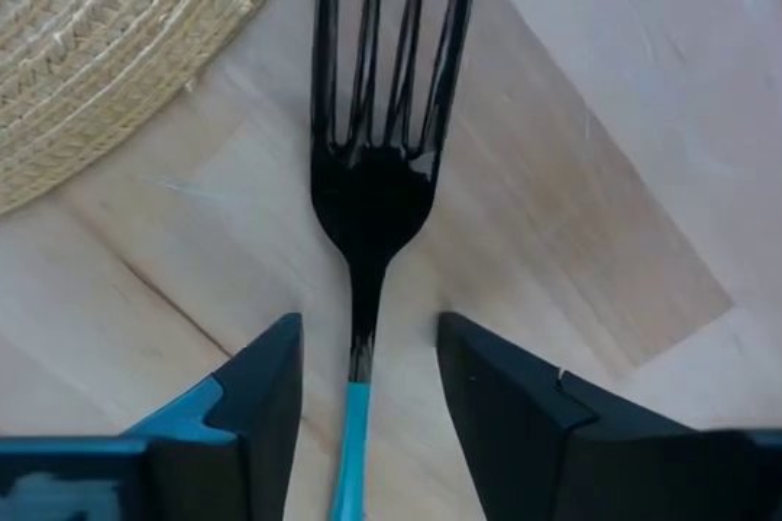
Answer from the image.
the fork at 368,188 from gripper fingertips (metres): 0.035
